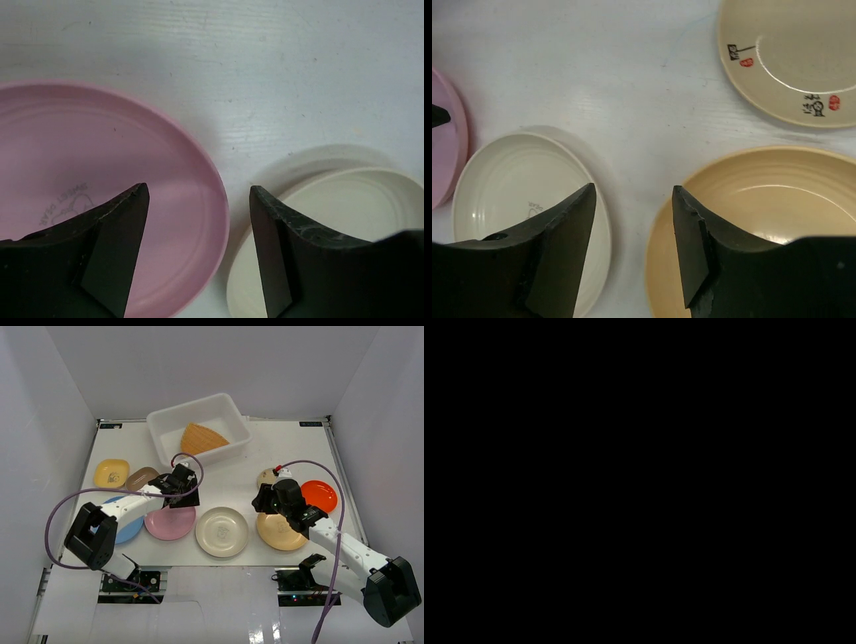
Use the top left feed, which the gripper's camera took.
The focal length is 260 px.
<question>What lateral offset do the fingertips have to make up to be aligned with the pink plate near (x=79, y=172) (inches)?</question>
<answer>Left by 3 inches.</answer>
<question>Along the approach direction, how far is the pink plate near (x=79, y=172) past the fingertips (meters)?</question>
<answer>About 0.02 meters.</answer>
